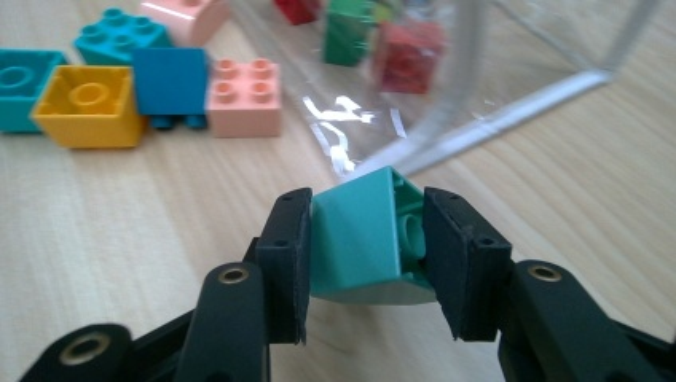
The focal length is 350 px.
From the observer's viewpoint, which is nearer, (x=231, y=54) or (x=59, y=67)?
(x=59, y=67)

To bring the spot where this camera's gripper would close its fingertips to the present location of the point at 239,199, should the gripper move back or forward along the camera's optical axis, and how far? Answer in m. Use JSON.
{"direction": "forward", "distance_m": 0.037}

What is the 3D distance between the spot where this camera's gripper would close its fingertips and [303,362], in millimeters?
56

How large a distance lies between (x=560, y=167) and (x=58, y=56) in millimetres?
245

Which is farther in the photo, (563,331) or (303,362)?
(303,362)

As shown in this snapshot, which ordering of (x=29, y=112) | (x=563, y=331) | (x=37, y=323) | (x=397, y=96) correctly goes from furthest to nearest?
(x=397, y=96) → (x=29, y=112) → (x=37, y=323) → (x=563, y=331)

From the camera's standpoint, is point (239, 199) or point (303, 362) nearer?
point (303, 362)

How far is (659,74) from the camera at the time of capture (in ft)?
0.768

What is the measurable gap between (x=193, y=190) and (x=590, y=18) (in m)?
0.312

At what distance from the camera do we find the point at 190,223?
0.141 metres

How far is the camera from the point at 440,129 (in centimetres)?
13.9

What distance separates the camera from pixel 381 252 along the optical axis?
0.264 ft

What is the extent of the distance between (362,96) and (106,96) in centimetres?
12.1

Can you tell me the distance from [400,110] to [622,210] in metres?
0.119

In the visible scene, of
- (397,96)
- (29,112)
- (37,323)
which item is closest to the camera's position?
(37,323)

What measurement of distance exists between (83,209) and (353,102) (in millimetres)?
133

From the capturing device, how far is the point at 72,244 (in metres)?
0.132

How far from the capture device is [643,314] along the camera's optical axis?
0.140 metres

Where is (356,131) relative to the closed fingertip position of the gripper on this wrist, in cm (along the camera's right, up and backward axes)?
(0.1, 3.7, -6.5)

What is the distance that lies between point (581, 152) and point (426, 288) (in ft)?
0.507

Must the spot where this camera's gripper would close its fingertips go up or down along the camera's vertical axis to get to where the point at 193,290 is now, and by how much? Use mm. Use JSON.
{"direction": "down", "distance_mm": 30}

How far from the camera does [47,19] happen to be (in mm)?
200

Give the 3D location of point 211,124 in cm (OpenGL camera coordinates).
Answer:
(-5.8, 3.0, -15.8)

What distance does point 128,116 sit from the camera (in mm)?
147

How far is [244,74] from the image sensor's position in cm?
16.3

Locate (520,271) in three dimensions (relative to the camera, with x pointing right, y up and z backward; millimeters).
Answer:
(35, -15, -66)

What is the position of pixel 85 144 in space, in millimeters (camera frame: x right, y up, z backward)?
(-109, 20, -149)
